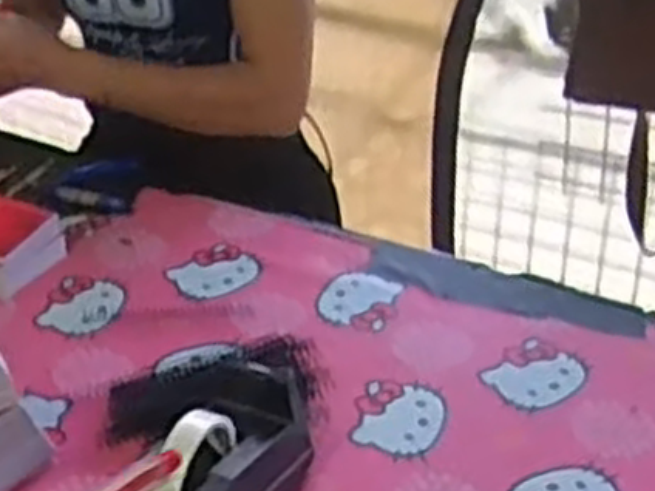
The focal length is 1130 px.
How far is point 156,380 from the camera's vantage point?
0.97m

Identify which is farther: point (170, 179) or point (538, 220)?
point (538, 220)

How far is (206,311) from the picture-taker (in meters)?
1.08

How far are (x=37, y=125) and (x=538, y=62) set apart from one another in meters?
1.21

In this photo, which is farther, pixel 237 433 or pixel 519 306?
pixel 519 306

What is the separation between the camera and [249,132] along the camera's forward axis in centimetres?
136.4

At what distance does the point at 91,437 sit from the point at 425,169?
1069 millimetres

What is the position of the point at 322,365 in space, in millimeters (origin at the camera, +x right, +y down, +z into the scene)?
(-5, 103, 979)

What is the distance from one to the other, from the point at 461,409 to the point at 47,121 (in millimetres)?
1715

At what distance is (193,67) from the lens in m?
1.34

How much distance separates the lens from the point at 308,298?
1086mm

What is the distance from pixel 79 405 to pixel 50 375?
4.9 cm

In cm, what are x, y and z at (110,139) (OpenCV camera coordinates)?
(-32.0, -15.6, 167.5)

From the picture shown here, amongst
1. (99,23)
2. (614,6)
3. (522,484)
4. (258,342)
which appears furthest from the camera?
(614,6)

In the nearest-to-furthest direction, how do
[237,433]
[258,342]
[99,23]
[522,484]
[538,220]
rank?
1. [237,433]
2. [522,484]
3. [258,342]
4. [99,23]
5. [538,220]

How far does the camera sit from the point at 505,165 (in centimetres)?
186.1

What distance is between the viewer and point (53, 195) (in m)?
1.23

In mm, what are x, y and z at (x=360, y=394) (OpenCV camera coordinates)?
(28, 126, 962)

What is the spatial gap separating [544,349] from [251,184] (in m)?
0.70

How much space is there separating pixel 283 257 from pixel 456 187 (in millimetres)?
836

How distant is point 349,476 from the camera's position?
2.899ft

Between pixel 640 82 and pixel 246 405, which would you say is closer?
pixel 246 405

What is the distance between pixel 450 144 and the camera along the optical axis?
1.86 m
